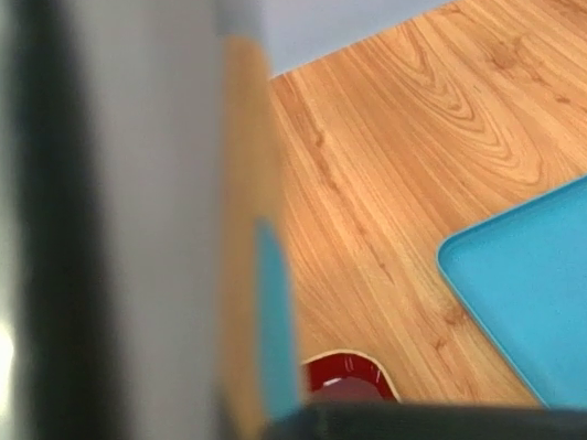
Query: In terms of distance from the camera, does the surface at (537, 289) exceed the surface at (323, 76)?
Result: No
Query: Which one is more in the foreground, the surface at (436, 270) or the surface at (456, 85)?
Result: The surface at (436, 270)
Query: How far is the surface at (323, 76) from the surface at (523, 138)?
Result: 7.7 in
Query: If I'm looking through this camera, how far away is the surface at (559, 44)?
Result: 26.1 in
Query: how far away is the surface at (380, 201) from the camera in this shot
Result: 23.4 in
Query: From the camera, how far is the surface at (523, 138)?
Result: 23.8 in
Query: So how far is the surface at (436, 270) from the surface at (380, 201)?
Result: 3.2 in
